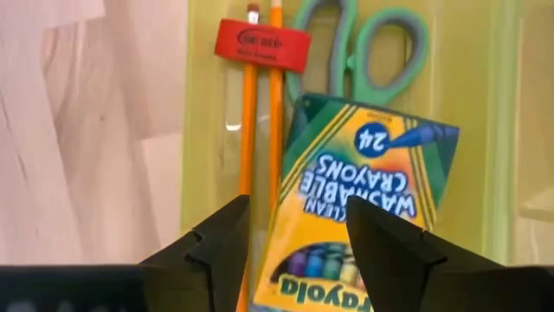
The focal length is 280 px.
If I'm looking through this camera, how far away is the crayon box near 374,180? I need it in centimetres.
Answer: About 12.5 cm
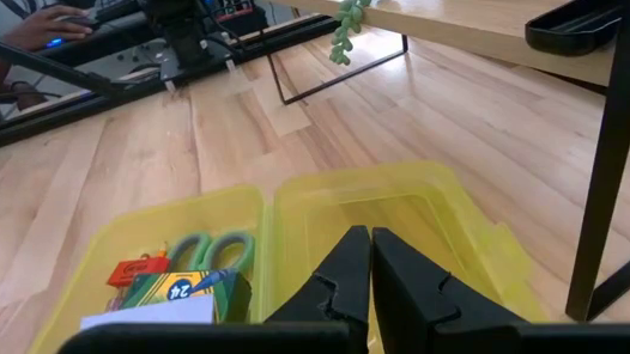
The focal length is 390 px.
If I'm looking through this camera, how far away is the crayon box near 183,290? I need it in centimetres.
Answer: About 24.4 cm
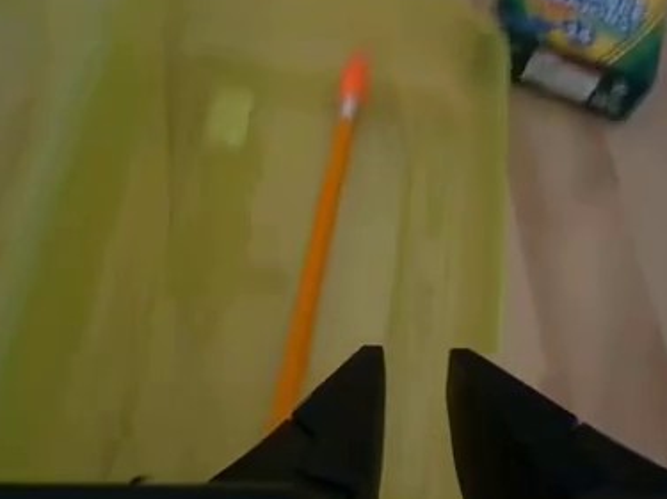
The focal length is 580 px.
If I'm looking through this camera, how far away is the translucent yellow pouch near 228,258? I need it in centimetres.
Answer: About 20.9 cm
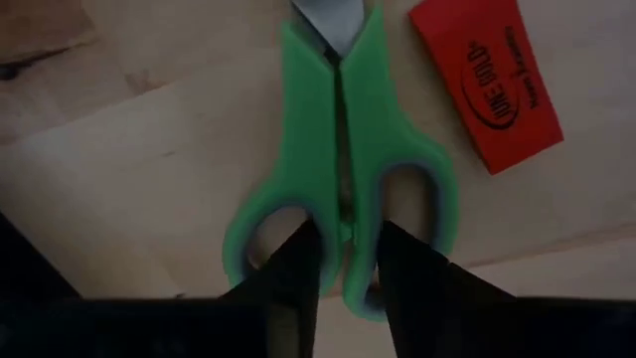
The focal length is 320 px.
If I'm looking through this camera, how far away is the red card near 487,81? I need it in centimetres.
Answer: About 8.2 cm
